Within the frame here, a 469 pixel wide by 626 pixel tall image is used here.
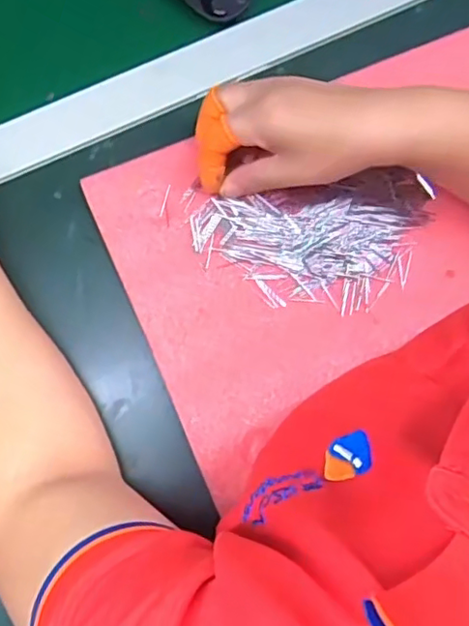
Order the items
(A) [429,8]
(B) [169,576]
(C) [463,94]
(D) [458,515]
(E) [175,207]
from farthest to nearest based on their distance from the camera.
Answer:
(A) [429,8] → (E) [175,207] → (C) [463,94] → (B) [169,576] → (D) [458,515]

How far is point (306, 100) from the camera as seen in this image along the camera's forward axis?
38.7cm

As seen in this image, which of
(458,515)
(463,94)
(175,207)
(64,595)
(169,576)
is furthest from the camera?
(175,207)

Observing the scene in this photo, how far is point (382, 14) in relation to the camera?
1.647 feet

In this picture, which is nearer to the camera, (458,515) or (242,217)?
(458,515)

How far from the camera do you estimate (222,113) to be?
0.408 metres

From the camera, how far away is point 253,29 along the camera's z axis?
0.480m

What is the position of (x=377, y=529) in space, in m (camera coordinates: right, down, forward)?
(0.052, 0.080, 0.228)

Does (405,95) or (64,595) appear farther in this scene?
(405,95)

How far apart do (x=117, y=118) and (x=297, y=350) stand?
0.222m

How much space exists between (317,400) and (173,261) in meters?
0.149

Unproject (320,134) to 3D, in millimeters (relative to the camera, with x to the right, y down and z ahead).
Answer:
(53, -114, 393)

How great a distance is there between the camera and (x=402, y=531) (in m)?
0.225

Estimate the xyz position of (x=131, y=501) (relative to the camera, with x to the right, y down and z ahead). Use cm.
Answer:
(-6.4, 11.4, 36.0)

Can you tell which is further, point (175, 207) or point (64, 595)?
point (175, 207)

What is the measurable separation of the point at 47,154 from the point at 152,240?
4.13 inches

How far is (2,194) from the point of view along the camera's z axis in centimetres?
43.1

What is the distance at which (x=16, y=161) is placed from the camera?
438 mm

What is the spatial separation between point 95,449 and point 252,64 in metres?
0.318

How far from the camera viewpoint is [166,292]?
42.7cm

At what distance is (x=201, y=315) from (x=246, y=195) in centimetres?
9.4

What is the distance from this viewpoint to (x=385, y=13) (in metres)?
0.502

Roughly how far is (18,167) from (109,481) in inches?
9.41
